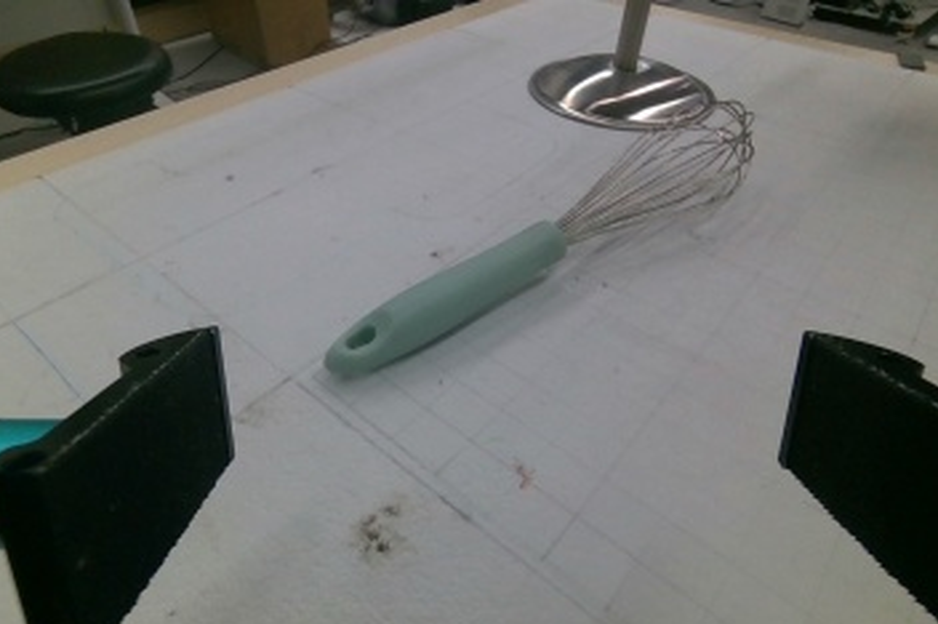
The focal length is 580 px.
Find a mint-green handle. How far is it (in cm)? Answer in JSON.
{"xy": [470, 286], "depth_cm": 26.3}
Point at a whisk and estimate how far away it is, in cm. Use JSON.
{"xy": [680, 166], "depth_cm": 38.7}
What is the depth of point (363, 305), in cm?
28.1
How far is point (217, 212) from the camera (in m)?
0.339
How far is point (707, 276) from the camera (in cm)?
30.1
